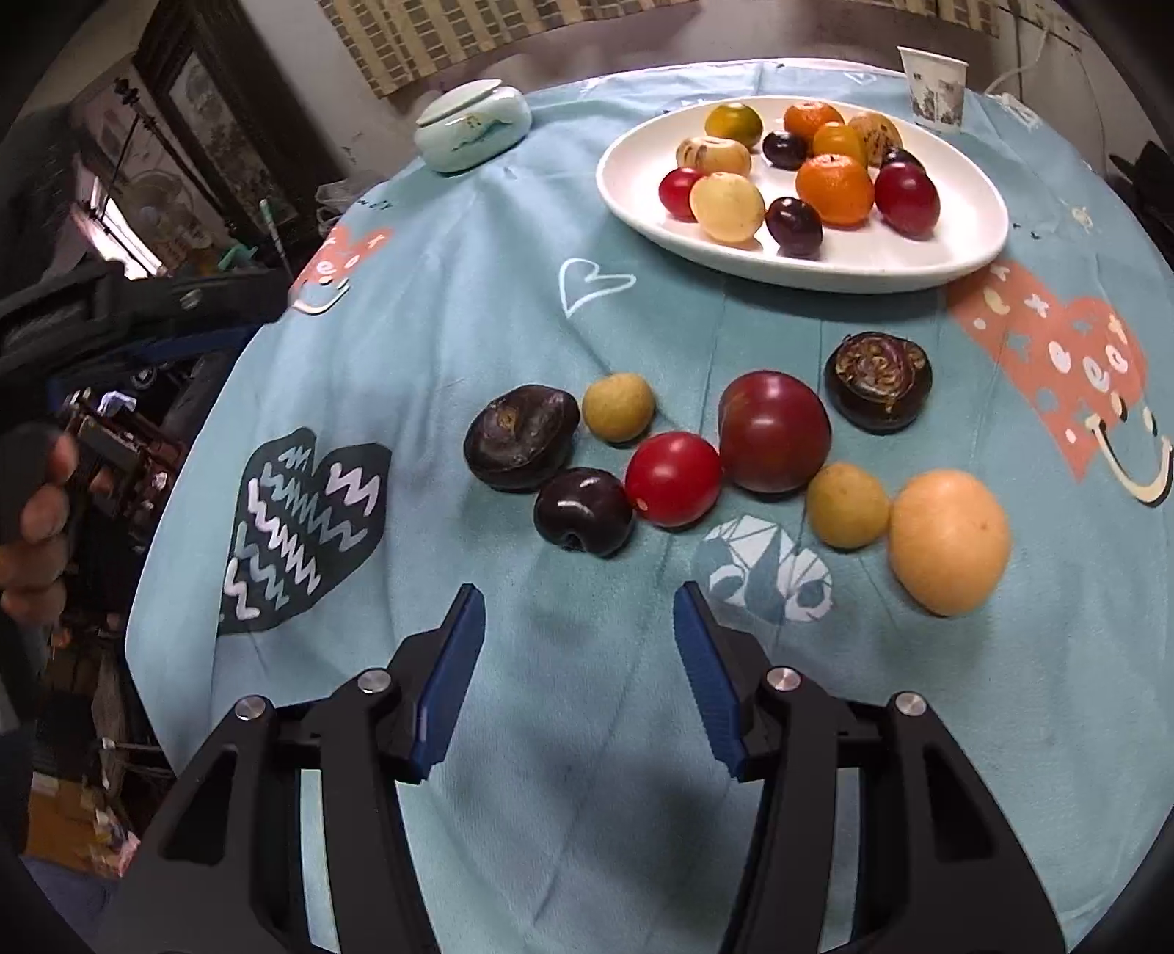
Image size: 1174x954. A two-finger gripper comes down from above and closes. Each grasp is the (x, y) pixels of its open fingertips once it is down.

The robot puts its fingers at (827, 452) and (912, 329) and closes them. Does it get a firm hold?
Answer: No

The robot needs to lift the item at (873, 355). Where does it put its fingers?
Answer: [[802, 357], [947, 420]]

